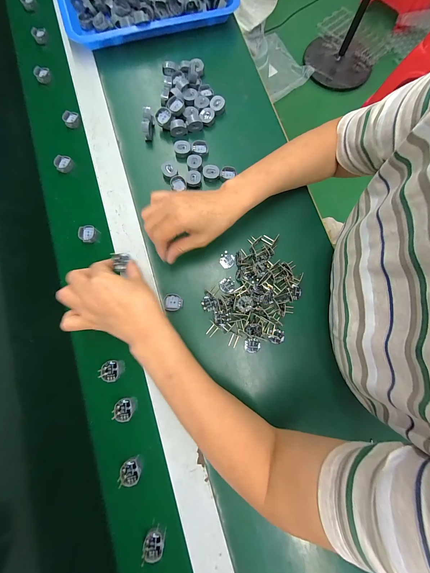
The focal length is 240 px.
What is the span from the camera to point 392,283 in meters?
0.25

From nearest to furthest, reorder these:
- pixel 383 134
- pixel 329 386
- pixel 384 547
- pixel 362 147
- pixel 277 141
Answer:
1. pixel 384 547
2. pixel 383 134
3. pixel 362 147
4. pixel 329 386
5. pixel 277 141

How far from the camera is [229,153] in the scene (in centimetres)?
40.9

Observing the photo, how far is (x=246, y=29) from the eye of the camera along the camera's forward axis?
2.073 feet

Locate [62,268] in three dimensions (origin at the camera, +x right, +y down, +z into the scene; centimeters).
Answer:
(-24.3, -3.2, 38.5)

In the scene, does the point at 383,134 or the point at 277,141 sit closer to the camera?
the point at 383,134

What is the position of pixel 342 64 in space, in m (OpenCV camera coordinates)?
(0.724, -1.264, 1.228)

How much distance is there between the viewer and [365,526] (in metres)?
0.18

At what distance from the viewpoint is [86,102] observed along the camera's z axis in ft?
1.37

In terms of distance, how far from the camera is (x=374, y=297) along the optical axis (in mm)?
267

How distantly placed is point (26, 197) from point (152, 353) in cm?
94.4

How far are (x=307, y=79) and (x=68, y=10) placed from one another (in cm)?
128.1

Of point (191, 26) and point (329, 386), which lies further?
point (191, 26)

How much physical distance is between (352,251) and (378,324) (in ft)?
0.32

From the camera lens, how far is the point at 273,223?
1.322 ft

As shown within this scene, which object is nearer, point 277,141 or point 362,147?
point 362,147

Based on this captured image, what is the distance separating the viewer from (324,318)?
373 millimetres

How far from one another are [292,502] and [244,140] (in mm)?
493

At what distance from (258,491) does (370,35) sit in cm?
208.6

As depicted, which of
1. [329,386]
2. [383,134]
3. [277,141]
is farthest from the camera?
[277,141]

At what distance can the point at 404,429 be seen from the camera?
0.719ft

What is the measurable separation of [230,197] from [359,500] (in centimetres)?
31.5

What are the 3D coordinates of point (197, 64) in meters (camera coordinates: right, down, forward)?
(-0.032, -0.413, 0.410)
